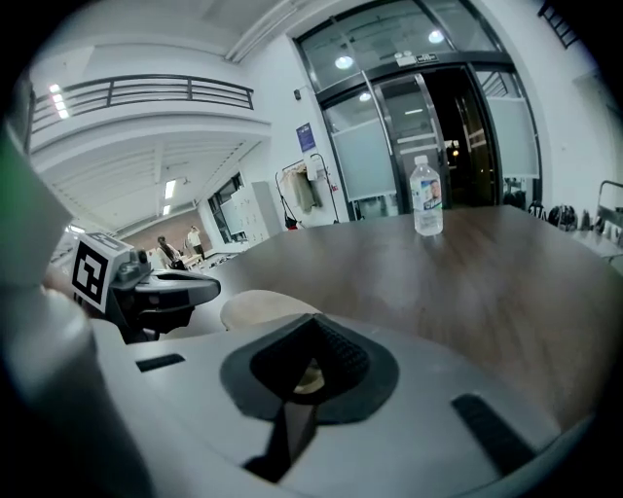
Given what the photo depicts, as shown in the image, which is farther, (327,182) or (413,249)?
(327,182)

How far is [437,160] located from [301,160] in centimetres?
218.1

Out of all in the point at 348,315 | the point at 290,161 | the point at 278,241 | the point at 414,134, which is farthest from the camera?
the point at 290,161

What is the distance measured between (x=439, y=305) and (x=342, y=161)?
278.5cm

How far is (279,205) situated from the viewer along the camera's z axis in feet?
10.327

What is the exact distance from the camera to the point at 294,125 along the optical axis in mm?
2215

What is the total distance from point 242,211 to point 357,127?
2983 mm

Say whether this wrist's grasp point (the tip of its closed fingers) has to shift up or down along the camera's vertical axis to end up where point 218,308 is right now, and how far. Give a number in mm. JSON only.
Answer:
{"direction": "down", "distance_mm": 92}

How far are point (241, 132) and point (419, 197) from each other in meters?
2.951

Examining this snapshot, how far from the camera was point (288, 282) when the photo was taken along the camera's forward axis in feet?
1.057

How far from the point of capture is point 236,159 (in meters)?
3.277

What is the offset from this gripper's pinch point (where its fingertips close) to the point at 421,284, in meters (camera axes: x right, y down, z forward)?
(0.174, 0.009, 0.088)

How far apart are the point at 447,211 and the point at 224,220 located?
21.684 ft

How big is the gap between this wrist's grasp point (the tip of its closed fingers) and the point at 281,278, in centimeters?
25.2

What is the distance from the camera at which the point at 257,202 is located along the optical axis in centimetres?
290.9

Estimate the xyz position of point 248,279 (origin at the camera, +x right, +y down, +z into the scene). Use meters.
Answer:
(-0.184, 0.100, 0.393)

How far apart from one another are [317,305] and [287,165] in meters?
2.948

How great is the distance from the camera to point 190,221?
5484 mm

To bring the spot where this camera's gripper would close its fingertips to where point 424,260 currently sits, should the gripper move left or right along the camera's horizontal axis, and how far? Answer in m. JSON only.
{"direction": "right", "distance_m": 0.223}

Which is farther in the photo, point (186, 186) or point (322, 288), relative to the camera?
point (186, 186)

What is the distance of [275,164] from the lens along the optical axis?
2.767 meters

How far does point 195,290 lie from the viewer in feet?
0.473

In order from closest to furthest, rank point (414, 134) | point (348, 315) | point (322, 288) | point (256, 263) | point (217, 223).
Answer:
point (348, 315) → point (322, 288) → point (256, 263) → point (414, 134) → point (217, 223)

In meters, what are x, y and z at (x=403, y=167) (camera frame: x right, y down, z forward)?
(1.386, -1.183, 1.907)

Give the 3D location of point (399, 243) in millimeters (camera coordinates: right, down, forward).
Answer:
(218, -2, 340)

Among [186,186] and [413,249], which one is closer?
[413,249]

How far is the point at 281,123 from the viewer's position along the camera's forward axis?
7.534 feet
